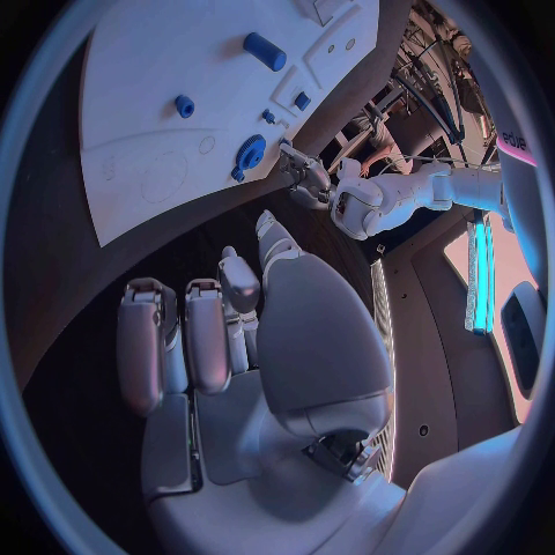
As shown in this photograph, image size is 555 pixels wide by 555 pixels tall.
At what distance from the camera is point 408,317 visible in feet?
4.272

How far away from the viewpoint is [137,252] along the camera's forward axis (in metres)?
0.190

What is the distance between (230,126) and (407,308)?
2051 mm

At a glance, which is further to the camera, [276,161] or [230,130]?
[276,161]

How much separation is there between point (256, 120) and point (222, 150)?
2.46 inches

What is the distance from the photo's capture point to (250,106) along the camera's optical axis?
0.509 ft

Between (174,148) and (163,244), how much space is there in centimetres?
17.2

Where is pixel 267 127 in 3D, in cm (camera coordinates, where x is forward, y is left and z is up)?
(22.0, 1.0, 20.6)

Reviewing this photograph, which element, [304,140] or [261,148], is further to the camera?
[304,140]

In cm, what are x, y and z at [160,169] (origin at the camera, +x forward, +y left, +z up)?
(12.7, 12.4, 9.4)

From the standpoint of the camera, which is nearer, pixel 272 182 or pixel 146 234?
pixel 146 234

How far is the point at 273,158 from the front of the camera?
343 mm

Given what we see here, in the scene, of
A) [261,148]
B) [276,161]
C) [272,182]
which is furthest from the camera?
[272,182]

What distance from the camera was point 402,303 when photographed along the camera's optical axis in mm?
1482

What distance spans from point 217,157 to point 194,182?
0.044 meters

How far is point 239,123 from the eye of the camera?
168 millimetres

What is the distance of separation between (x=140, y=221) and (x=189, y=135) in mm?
107

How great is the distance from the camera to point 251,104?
153 millimetres

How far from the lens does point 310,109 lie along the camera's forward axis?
0.242 m

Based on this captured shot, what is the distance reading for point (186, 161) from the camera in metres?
0.152

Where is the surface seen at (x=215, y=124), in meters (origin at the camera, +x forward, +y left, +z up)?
(0.132, 0.064, 0.135)

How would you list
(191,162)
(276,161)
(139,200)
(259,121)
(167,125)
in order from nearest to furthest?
(167,125) < (139,200) < (191,162) < (259,121) < (276,161)
